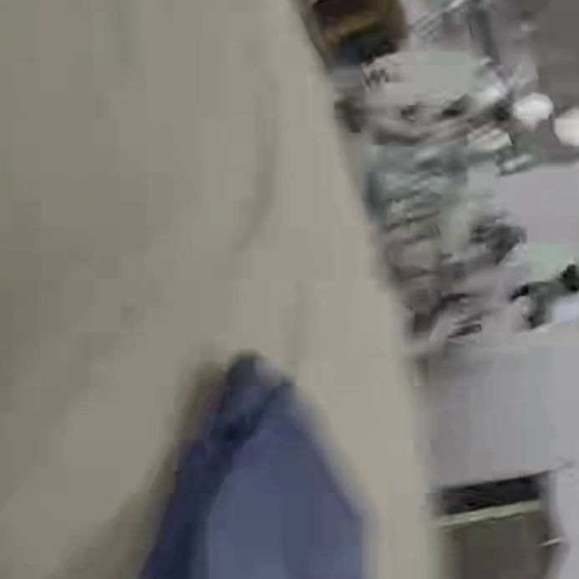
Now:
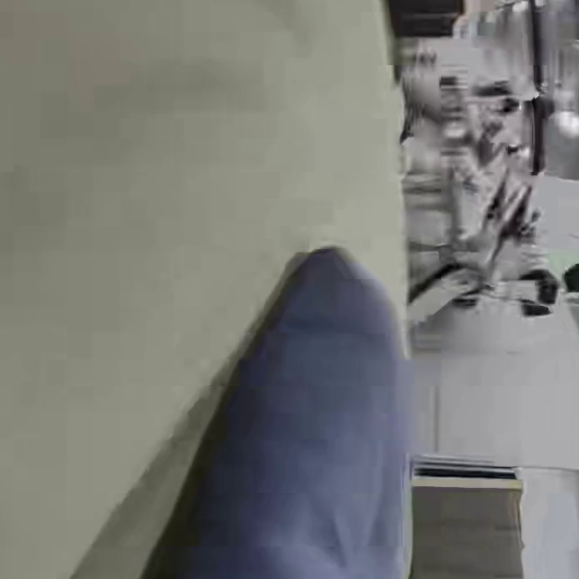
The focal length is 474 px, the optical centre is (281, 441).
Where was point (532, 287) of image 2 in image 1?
[526, 302]
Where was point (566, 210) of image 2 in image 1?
[546, 200]
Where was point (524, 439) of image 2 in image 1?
[550, 440]
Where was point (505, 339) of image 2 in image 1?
[515, 349]
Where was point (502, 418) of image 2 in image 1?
[519, 426]
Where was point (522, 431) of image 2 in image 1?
[548, 432]
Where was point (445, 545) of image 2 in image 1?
[484, 574]
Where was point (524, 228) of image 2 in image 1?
[510, 243]
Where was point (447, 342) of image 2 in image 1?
[462, 365]
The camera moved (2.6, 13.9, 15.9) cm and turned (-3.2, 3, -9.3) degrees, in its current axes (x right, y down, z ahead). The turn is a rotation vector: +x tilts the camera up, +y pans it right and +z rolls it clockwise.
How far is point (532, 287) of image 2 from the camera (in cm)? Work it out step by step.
Match in image 1: (526, 302)
Lens distortion: too large to triangulate
Estimated depth ~ 223.3 cm
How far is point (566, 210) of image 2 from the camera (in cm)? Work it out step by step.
Match in image 1: (546, 200)
Lens distortion: too large to triangulate
Estimated depth ~ 470.8 cm
